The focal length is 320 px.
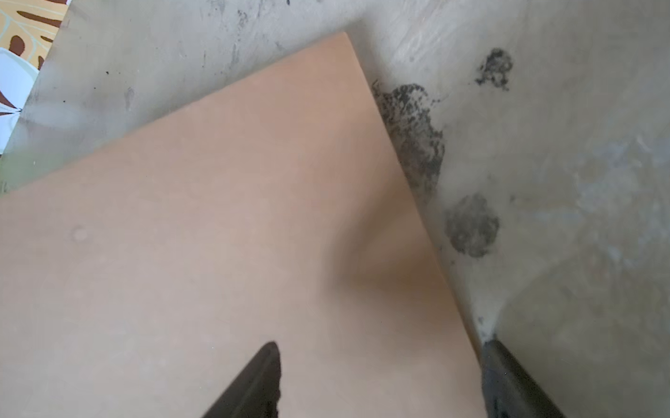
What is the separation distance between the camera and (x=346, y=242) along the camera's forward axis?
128mm

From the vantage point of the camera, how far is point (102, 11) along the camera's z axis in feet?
1.02

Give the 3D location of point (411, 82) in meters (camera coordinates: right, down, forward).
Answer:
(0.029, -0.045, 0.114)

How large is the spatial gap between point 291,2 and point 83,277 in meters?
0.15

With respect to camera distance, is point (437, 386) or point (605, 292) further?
point (437, 386)

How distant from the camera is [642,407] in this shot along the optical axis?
0.247ft

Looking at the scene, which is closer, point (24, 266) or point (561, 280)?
point (561, 280)

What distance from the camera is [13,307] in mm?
177

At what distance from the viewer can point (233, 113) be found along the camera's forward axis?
15.1 centimetres

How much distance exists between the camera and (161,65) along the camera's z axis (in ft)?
0.78

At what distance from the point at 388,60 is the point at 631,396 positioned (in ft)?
0.40

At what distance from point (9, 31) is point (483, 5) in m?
0.56

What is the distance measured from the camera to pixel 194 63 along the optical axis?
0.688 feet

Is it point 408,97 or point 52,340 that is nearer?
point 408,97

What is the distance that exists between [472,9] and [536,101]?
3.8 centimetres

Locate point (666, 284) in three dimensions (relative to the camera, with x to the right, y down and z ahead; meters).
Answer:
(0.083, 0.018, 0.071)

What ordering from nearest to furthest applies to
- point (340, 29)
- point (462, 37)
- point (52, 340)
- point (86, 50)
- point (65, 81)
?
point (462, 37) < point (340, 29) < point (52, 340) < point (86, 50) < point (65, 81)

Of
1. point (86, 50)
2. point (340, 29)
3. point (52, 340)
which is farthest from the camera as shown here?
point (86, 50)

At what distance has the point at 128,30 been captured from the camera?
0.27 meters

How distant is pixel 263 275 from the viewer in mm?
141

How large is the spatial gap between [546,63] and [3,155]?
70.5 cm

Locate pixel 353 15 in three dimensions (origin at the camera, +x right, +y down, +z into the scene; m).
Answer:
(0.008, -0.078, 0.131)

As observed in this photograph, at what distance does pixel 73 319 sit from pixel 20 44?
1.490ft
